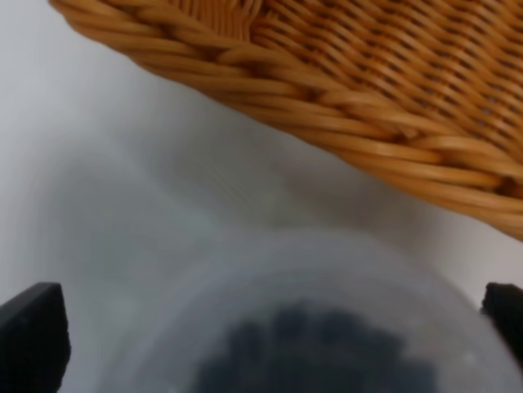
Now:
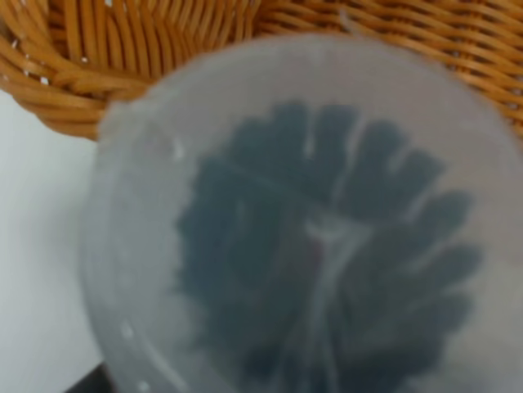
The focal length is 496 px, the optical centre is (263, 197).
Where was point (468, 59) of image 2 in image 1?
[455, 63]
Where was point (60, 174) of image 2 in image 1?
[53, 98]
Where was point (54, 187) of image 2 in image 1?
[44, 108]
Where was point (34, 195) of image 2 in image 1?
[23, 113]
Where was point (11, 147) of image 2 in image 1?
[7, 63]
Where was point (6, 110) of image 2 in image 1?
[9, 26]
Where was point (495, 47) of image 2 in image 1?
[480, 58]
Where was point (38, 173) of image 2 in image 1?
[30, 93]
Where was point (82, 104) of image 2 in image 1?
[109, 15]
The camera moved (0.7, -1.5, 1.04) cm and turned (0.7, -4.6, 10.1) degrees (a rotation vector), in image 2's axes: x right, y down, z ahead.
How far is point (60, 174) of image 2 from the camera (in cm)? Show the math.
Match in image 1: (53, 98)
Lens distortion: small
Without the rotation = (53, 98) rotated by (-0.7, 4.6, -10.1) degrees = (86, 141)
Shift in y = 141 - 174 = -33 px
Pixels from centre = 141 - 197 = -56 px
Depth = (focal length · move down - pixels from centre · move ahead) / shift = (496 · (-1.5) - (-56) · 1.04) / (-33) = (-744 - (-58.24)) / (-33) = -685.76 / (-33) = 20.8 cm
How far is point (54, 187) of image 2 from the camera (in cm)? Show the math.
Match in image 1: (44, 108)
Lens distortion: small
Without the rotation = (44, 108) rotated by (-0.7, 4.6, -10.1) degrees = (79, 152)
Shift in y = 152 - 187 = -35 px
Pixels from centre = 152 - 197 = -45 px
Depth = (focal length · move down - pixels from centre · move ahead) / shift = (496 · (-1.5) - (-45) · 1.04) / (-35) = (-744 - (-46.8)) / (-35) = -697.2 / (-35) = 19.9 cm
